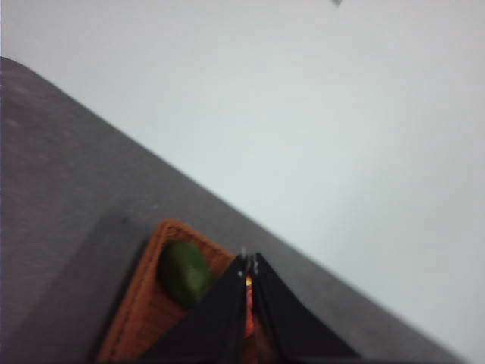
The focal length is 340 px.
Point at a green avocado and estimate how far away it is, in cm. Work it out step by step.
Pixel: (184, 272)
Edge pixels: (165, 291), (202, 254)
Size in pixels = sqrt((202 - 165)**2 + (291 - 254)**2) = 52 px
Real size ~ 6.0 cm
Depth = focal length * real size / size in pixels = 340 * 6.0 / 52 = 39.2 cm
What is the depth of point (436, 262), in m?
0.88
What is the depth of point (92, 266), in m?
0.39
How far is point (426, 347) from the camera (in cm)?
89.8
